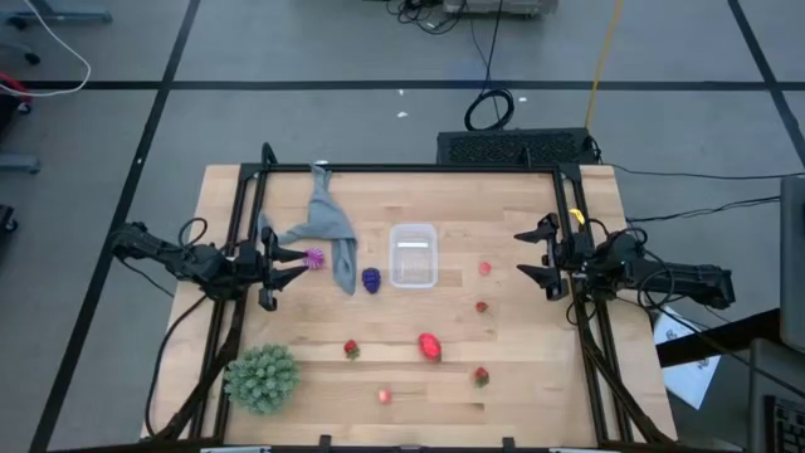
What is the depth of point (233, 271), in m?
0.831
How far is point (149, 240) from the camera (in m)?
0.884
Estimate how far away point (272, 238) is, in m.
0.887
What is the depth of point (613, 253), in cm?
77.9
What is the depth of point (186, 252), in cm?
78.0
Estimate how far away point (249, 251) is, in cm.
79.1
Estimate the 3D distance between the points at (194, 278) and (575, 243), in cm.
77.1
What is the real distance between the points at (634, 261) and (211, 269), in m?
0.877
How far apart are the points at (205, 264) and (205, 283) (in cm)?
16.0
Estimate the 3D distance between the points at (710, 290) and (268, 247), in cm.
95.8
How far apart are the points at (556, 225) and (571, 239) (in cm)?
6.7
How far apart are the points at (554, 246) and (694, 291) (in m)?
0.351
